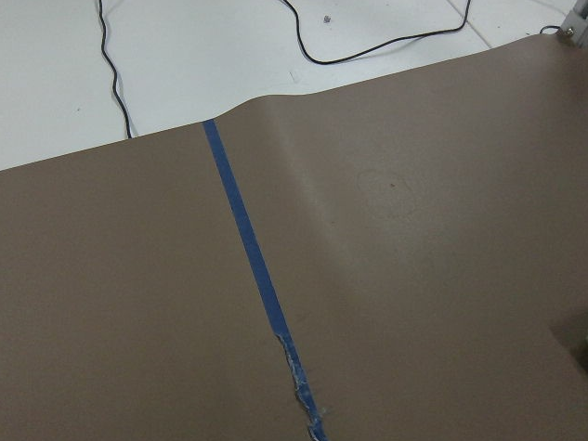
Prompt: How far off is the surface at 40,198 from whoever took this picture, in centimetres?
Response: Estimated at 33.3 cm.

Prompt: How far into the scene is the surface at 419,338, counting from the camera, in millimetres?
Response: Its depth is about 280 mm.

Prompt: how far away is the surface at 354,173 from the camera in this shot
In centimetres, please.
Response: Estimated at 34.9 cm.

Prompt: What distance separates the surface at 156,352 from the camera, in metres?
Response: Its depth is about 0.274 m.

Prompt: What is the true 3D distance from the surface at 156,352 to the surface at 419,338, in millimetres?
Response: My estimate is 169 mm.

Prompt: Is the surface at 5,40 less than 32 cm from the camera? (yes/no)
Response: no

